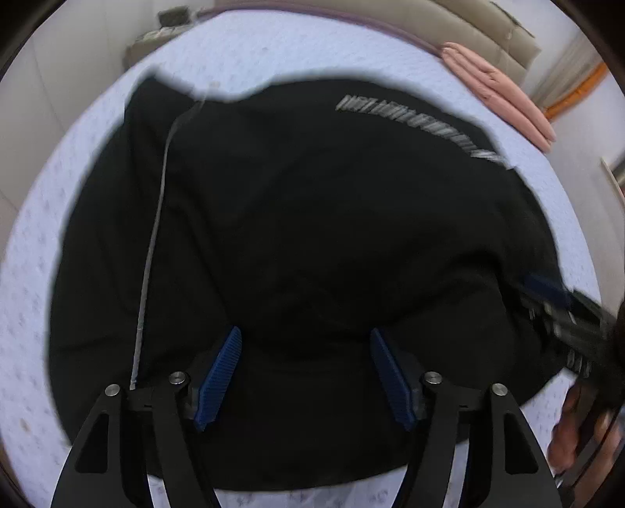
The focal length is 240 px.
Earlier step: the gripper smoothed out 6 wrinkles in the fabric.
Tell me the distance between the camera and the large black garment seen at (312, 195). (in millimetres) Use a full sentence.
From the viewpoint of this photo, the large black garment seen at (312, 195) is 119 millimetres away.
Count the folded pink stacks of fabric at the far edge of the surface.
There is one folded pink stack of fabric.
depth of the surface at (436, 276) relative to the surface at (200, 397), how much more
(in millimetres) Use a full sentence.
From the viewpoint, the surface at (436, 276) is farther than the surface at (200, 397) by approximately 53 millimetres.
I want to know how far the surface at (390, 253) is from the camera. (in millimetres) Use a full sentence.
The camera is separated from the surface at (390, 253) by 112 millimetres.
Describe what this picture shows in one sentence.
A wide-angle wrist view shows black fabric spread over a pale patterned surface, with gripper fingers in the foreground, a folded pink cloth at the far edge, and part of a person's hand holding a device on the right.
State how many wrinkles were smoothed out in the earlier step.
6 wrinkles
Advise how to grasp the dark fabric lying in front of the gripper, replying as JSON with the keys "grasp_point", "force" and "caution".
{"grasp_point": "pinch a near edge or a raised fold", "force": "gentle but firm enough to stop slipping", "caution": "lift slowly so the fabric does not bunch up or drag the surface covering"}
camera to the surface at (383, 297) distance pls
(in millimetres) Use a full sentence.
The depth of the surface at (383, 297) is 113 millimetres.
